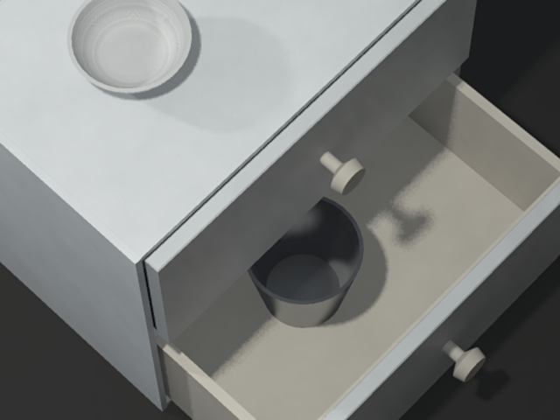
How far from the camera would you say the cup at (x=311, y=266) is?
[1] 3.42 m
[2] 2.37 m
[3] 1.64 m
[3] 1.64 m
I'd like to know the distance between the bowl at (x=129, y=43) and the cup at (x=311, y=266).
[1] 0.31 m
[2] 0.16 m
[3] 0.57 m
[1] 0.31 m
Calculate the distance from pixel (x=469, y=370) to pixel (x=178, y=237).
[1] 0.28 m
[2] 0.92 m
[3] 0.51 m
[1] 0.28 m
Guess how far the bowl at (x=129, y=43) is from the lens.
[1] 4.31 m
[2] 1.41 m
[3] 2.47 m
[2] 1.41 m
